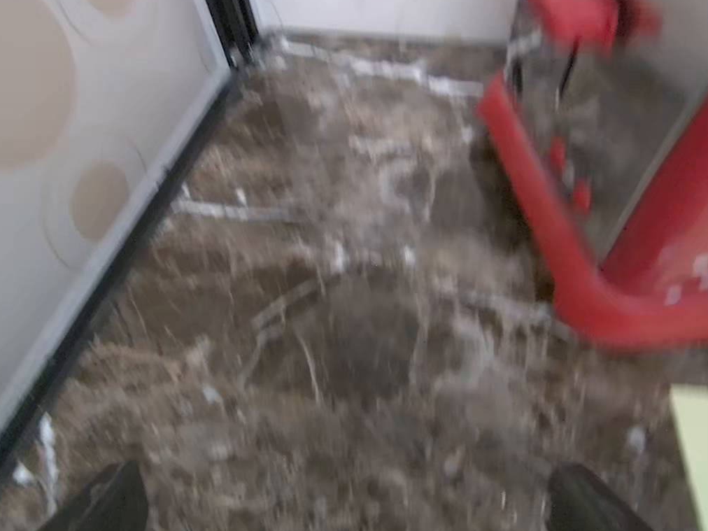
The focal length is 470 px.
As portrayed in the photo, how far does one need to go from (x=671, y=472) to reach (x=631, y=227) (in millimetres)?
105

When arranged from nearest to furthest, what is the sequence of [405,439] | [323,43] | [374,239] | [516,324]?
[405,439], [516,324], [374,239], [323,43]

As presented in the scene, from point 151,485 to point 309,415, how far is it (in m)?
0.081

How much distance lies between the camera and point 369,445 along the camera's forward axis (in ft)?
0.770

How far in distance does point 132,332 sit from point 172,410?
0.055 meters

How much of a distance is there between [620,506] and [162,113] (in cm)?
41.5

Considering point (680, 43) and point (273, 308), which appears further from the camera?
point (273, 308)

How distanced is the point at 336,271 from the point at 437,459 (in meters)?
0.111

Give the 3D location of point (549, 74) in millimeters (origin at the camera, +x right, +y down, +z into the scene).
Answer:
(97, -89, 229)

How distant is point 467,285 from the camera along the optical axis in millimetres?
272

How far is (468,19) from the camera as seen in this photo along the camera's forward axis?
15.66 inches

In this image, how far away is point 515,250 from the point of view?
27.9 cm

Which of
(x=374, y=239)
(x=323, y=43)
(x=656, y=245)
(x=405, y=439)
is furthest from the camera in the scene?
(x=323, y=43)

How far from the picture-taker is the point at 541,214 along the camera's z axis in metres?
0.248

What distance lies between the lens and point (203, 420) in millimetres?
248

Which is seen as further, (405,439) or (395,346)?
(395,346)

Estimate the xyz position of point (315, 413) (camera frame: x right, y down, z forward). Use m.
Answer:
(-0.020, 0.069, 0.245)

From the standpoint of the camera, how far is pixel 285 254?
29.5cm

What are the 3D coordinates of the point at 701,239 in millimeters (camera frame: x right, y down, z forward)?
(128, -10, 176)

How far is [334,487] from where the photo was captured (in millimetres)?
227

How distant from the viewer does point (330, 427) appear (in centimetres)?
24.1

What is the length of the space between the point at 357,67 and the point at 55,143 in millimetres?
235
